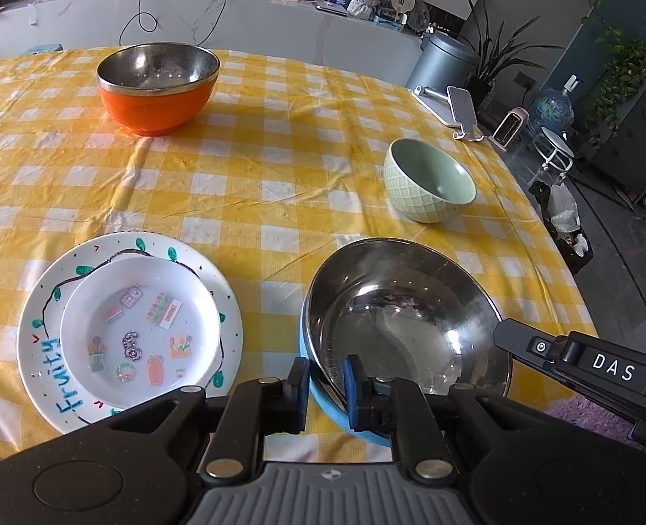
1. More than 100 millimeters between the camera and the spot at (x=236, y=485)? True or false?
false
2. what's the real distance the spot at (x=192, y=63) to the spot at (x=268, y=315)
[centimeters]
27.0 centimeters
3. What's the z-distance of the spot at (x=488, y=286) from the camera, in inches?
12.2 inches
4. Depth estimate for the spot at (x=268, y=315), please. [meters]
0.228 meters
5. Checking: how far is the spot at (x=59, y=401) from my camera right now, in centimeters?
14.1 centimeters
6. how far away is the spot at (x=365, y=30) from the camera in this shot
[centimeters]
127.1 centimeters
